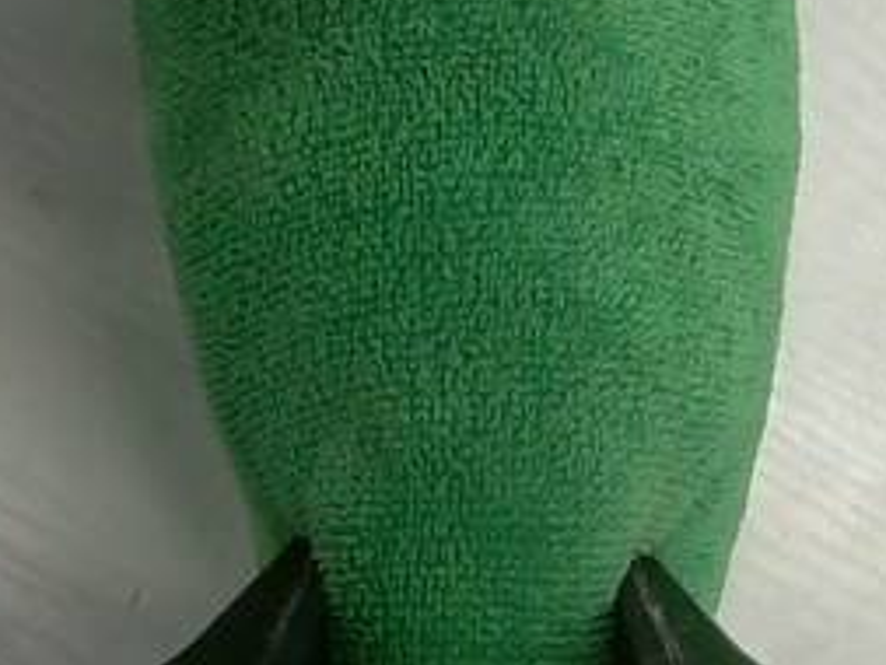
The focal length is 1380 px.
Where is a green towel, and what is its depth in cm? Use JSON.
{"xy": [471, 68], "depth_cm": 12.3}
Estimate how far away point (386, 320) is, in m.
0.124
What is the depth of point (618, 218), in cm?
12.7
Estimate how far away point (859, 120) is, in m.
0.200
